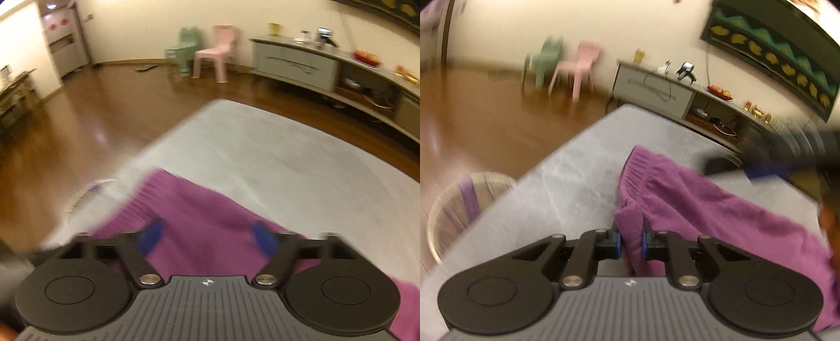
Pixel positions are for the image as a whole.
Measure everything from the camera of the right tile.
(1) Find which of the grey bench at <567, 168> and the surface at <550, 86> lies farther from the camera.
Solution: the surface at <550, 86>
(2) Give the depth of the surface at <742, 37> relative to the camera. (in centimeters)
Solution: 108.7 centimeters
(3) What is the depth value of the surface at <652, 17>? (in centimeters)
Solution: 130.3 centimeters
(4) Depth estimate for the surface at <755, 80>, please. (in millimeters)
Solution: 1312 millimeters
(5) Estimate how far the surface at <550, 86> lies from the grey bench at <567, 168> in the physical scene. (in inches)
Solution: 70.0 inches
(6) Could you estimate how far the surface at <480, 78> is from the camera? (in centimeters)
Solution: 164.2 centimeters
